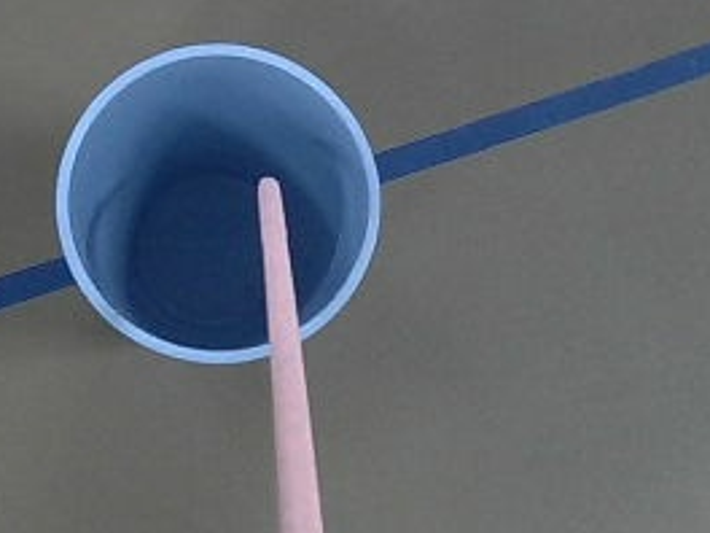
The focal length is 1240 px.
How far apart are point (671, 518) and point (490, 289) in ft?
0.305

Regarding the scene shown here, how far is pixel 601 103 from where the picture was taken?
1.388 feet

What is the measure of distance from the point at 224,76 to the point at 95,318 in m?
0.112

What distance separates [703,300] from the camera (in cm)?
42.0

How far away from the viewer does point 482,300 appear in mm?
411

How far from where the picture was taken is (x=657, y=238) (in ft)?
1.379

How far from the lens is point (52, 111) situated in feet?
1.312

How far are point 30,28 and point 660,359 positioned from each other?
0.762ft

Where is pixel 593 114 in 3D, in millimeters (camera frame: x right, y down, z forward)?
(78, -50, 422)

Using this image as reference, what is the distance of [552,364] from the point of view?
0.411 metres

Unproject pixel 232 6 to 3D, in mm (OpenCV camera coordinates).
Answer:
(-41, -86, 411)

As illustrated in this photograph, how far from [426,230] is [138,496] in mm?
127

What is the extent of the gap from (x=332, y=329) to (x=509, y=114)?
92mm

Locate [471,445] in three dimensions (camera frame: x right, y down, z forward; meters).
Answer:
(0.037, 0.058, 0.405)

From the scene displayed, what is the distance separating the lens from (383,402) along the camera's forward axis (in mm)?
403

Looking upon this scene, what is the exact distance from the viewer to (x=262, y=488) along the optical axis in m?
0.395

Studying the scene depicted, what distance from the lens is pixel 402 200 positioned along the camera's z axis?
1.349ft

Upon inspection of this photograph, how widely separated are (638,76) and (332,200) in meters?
0.138
